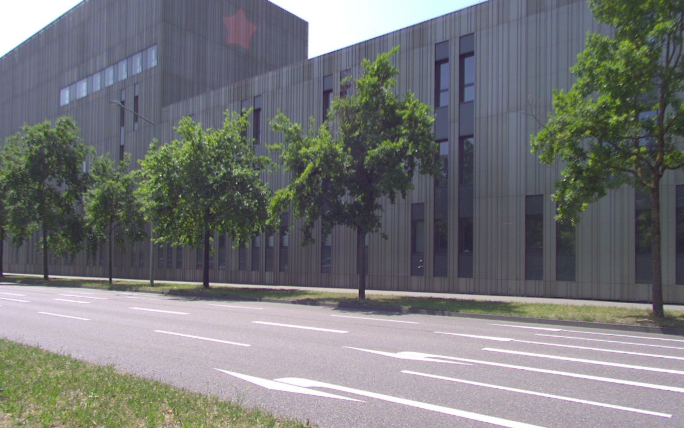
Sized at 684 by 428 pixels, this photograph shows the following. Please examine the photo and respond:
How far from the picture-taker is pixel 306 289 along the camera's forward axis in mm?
29766

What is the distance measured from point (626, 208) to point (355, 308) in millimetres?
11536

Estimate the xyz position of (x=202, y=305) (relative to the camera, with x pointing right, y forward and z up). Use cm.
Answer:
(-535, 1926, -340)

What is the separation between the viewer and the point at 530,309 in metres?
17.4

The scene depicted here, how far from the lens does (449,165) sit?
1013 inches

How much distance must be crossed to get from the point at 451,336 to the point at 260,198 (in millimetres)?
14675

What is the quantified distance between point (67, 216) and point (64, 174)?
3.21m

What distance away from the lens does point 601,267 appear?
69.6 feet

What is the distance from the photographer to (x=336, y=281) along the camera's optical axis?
2945 cm

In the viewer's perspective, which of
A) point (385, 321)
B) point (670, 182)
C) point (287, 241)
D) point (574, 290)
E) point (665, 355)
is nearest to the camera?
point (665, 355)

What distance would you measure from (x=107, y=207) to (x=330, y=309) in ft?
65.2

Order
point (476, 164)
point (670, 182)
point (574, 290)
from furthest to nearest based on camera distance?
point (476, 164)
point (574, 290)
point (670, 182)

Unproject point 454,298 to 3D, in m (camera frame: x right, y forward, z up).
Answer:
(4.97, 22.98, -3.65)

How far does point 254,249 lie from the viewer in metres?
34.1

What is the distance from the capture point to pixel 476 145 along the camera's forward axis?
27.8 meters

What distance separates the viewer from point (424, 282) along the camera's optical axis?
26.0m

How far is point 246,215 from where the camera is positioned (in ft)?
81.3

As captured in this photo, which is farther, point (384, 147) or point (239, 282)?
point (239, 282)

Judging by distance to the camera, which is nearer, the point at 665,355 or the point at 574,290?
the point at 665,355

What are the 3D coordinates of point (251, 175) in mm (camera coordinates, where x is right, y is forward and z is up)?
(-4372, 24798, 1797)

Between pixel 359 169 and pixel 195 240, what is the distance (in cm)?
1402

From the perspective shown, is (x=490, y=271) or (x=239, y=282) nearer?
(x=490, y=271)

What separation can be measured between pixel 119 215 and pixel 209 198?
43.9 ft
